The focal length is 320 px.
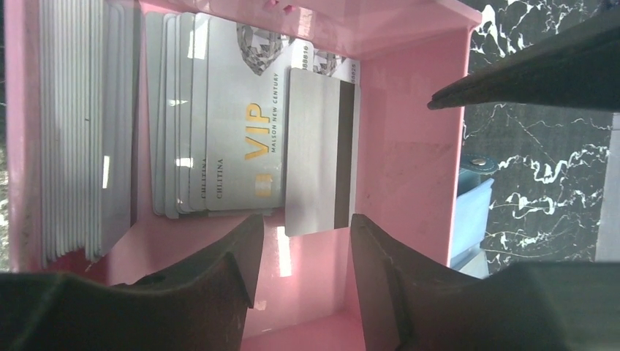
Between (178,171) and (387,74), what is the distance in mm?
110

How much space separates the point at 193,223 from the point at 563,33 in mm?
146

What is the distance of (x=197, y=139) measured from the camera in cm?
14.1

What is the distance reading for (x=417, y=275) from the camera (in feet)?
0.237

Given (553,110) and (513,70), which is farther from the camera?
(553,110)

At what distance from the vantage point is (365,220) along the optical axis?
0.415 feet

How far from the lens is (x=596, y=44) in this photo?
6.4 centimetres

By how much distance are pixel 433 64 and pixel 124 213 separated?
140 mm

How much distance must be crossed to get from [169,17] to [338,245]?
0.146 meters

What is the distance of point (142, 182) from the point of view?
131 millimetres

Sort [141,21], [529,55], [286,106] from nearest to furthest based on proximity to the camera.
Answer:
[529,55] < [141,21] < [286,106]

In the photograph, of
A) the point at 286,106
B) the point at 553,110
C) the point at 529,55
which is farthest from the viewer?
the point at 553,110

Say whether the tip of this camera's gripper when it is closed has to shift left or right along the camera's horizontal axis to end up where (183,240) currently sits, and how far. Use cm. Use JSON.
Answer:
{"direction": "left", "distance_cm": 5.0}

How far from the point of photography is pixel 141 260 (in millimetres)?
136

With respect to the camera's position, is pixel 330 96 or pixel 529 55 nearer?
pixel 529 55

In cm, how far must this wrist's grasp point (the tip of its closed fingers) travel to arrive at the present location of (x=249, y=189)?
2.6

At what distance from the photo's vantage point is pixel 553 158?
360mm

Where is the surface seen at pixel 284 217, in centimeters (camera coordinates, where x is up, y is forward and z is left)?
(-2.1, 17.0, 1.4)

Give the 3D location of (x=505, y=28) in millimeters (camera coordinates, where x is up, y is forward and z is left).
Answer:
(133, 278, -173)

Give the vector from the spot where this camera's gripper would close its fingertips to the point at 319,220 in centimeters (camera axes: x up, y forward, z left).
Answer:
(-0.5, 2.6, -1.3)

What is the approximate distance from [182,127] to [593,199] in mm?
555

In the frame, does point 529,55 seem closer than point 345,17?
Yes

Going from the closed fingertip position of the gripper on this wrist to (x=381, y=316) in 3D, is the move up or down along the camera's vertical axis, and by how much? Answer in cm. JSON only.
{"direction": "down", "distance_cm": 1.9}

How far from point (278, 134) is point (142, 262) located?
0.085m

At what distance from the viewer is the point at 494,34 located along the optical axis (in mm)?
270

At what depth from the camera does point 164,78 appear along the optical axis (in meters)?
0.133

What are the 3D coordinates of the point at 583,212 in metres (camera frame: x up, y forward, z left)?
(-0.046, 0.431, -0.375)
